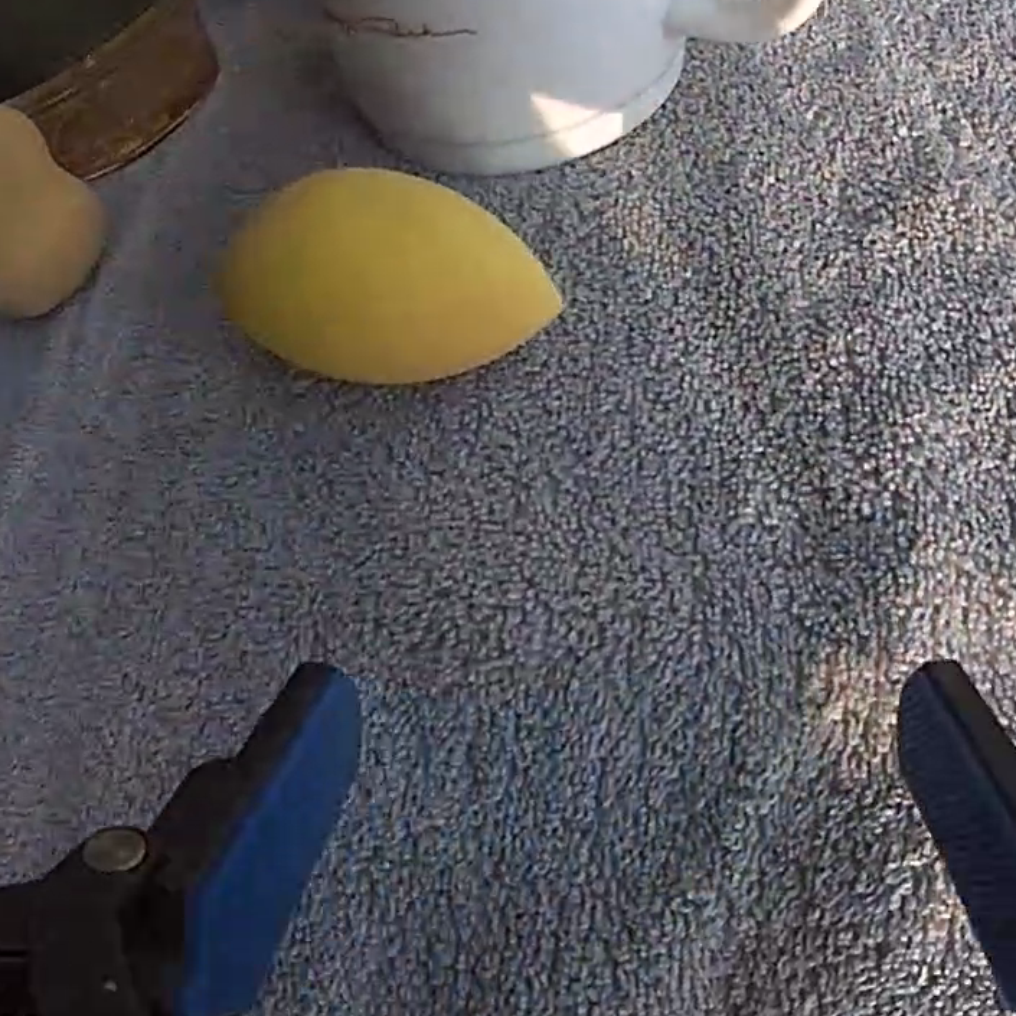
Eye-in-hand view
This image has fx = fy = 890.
> On a mirror-reversed display of this view, which side of the gourd-shaped sponge at (15, 211) would the teardrop sponge at (386, 275) show up on, right or left?
A: left
B: right
A
> If a scanner moves across this frame left to right, which of the gourd-shaped sponge at (15, 211) or the teardrop sponge at (386, 275) gets scanned earlier?
A: the gourd-shaped sponge
B: the teardrop sponge
A
